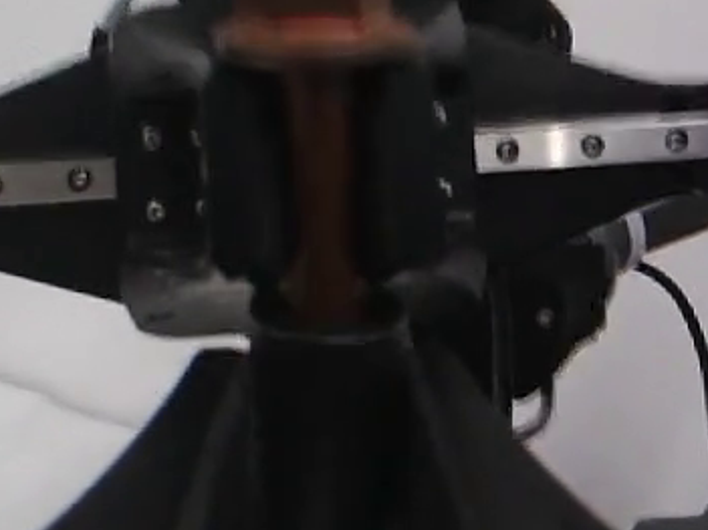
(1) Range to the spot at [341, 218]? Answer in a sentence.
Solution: Seen from the camera, the spot at [341, 218] lies at a depth of 10.5 centimeters.
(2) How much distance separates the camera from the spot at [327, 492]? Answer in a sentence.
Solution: The spot at [327, 492] sits 10.7 centimeters from the camera.
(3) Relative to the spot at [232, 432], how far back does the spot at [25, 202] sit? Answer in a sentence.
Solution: The depth of the spot at [25, 202] minus the depth of the spot at [232, 432] comes out to 7.6 centimeters.
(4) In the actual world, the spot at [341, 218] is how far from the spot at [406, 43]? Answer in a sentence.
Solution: As the crow flies, the spot at [341, 218] to the spot at [406, 43] is 1.9 centimeters.
